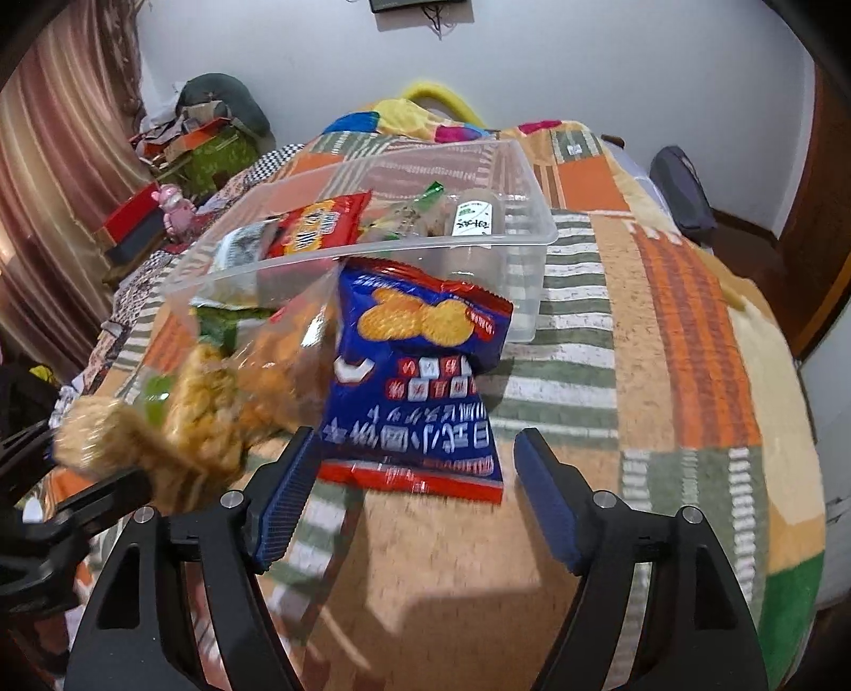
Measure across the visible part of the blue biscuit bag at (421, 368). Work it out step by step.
Actual span ≈ 9.5 cm
Edge pixels: (407, 490), (432, 277)
Apparent span = √((432 − 407)² + (490 − 277)²) = 214 px
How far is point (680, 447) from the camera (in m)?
0.121
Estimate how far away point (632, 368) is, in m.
0.154
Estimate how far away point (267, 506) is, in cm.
7.1
